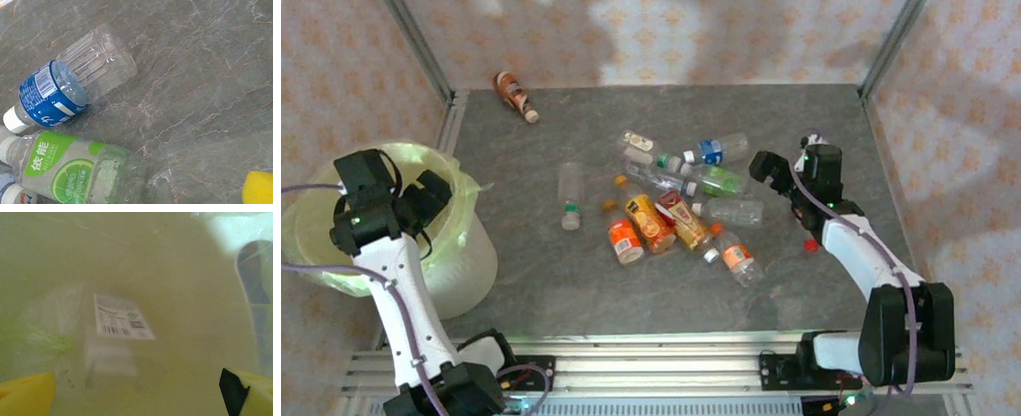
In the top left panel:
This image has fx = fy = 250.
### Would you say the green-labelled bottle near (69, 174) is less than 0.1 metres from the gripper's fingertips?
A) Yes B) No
B)

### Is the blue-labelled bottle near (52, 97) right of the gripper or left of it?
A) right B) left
B)

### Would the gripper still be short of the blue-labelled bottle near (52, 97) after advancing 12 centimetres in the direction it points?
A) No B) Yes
B)

